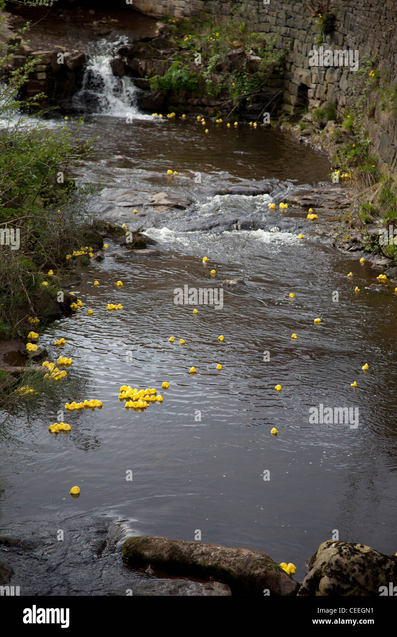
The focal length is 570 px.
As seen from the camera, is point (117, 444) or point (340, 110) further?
point (340, 110)

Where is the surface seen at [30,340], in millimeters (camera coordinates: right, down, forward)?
(-2209, 293, 7504)

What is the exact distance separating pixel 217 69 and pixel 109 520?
62.9 ft

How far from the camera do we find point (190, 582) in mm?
3932

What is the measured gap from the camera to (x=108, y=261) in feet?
33.4

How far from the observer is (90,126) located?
60.5 feet

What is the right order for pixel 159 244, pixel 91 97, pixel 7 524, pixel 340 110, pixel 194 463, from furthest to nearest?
1. pixel 91 97
2. pixel 340 110
3. pixel 159 244
4. pixel 194 463
5. pixel 7 524

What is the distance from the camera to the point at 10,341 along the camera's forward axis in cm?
728

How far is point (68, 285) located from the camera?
9109mm

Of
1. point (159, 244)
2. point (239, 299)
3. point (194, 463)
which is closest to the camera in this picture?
point (194, 463)

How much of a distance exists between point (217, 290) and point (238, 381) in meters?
2.64

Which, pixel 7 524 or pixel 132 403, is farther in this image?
pixel 132 403

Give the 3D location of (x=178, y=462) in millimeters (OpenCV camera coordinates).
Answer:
(-189, 1365, 5387)

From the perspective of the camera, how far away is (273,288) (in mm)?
9211

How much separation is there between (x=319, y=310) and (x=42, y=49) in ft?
54.1

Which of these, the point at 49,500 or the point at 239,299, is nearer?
the point at 49,500

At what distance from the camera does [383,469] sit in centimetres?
534

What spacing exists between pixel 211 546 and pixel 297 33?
744 inches

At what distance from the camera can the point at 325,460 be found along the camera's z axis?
548 cm

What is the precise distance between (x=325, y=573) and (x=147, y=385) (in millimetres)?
3323

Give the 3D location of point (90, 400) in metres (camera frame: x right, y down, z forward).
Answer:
(-1.18, 0.90, 6.23)

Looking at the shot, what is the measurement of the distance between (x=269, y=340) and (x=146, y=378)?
6.07 ft

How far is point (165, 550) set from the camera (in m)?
4.16
